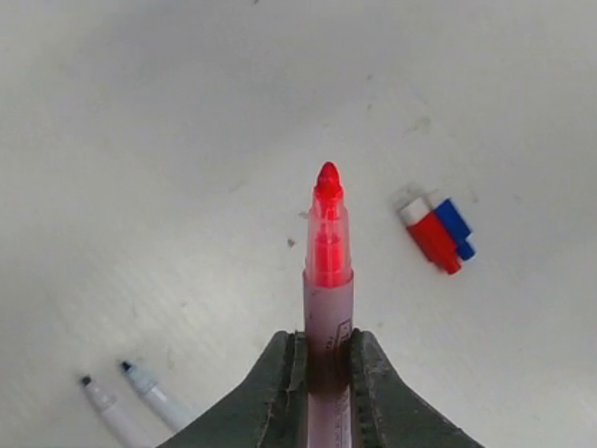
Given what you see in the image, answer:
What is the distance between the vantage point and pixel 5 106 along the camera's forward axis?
26.8cm

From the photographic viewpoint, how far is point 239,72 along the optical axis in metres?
0.308

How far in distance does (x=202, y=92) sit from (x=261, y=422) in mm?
232

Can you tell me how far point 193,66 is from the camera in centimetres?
30.1

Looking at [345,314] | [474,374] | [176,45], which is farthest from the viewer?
[474,374]

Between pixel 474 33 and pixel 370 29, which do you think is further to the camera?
pixel 474 33

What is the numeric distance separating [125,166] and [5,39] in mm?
71

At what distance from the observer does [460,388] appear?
1.041ft

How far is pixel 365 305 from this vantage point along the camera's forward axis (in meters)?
0.308

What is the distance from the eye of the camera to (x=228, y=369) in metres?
0.278

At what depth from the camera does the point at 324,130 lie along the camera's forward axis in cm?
31.8

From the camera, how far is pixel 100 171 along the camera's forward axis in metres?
0.276

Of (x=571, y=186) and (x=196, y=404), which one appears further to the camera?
(x=571, y=186)

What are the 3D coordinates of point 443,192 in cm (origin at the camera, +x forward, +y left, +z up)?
(33.7, -7.9, 1.7)

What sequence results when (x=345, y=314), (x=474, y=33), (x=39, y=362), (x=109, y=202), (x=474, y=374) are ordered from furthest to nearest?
(x=474, y=33) > (x=474, y=374) > (x=109, y=202) > (x=39, y=362) > (x=345, y=314)

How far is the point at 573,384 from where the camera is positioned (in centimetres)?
34.4

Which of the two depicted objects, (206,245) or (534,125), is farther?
(534,125)

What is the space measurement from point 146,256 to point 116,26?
0.345ft

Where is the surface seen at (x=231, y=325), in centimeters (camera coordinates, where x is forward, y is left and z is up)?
(28.3, 3.0, -4.6)

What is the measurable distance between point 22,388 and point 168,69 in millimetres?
153

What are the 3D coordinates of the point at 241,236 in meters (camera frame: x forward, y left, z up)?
(0.292, 0.026, -0.006)

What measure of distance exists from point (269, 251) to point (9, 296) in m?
0.112

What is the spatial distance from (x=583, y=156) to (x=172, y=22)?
25.4 centimetres
